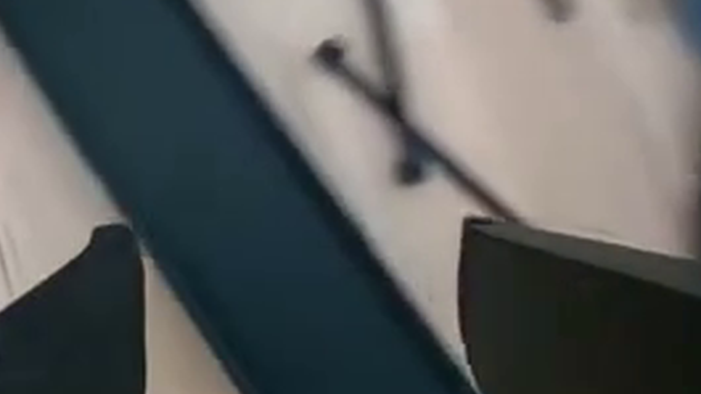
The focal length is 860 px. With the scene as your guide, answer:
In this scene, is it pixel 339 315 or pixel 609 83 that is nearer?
pixel 339 315

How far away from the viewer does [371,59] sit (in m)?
0.25

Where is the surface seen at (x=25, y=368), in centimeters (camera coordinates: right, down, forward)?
(-2.6, 1.4, 6.8)

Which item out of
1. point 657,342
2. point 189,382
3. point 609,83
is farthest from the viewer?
point 609,83

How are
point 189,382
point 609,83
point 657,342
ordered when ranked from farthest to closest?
point 609,83 > point 189,382 > point 657,342

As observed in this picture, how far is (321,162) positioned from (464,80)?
4.9cm

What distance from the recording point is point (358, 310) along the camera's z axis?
0.794 feet

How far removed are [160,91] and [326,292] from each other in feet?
0.24

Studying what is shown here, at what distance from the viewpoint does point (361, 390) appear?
240 mm

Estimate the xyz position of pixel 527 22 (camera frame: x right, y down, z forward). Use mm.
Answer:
(51, -52, 259)

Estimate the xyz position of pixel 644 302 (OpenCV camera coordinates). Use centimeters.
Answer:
(2.3, 0.8, 7.5)

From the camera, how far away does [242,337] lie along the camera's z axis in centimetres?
23.6

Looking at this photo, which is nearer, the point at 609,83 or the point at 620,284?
the point at 620,284

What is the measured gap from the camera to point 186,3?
0.794ft

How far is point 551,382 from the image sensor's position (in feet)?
0.30

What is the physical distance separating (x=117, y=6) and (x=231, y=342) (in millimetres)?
100

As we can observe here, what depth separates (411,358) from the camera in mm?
243

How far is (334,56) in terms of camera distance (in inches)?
9.74

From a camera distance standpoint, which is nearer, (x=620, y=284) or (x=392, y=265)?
(x=620, y=284)

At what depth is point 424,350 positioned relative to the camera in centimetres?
24.4

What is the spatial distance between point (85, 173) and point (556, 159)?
0.13 metres

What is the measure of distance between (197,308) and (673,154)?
0.14 m

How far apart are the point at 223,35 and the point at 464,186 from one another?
8.1 centimetres
